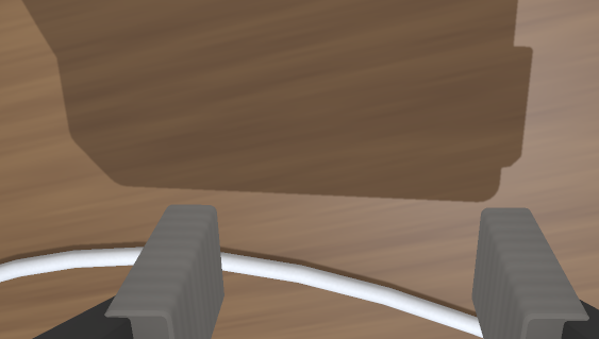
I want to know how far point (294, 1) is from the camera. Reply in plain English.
Relative to the camera, point (294, 1) sits at a depth of 0.127 meters.
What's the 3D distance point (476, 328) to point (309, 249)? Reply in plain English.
The distance of point (476, 328) from point (309, 249) is about 0.046 meters.
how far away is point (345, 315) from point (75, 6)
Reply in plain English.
The distance separating point (75, 6) and point (345, 315) is roughly 0.097 meters.
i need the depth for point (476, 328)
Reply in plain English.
The depth of point (476, 328) is 0.146 meters.
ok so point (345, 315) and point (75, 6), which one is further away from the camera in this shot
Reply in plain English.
From the camera's viewpoint, the farther of point (345, 315) and point (75, 6) is point (345, 315).
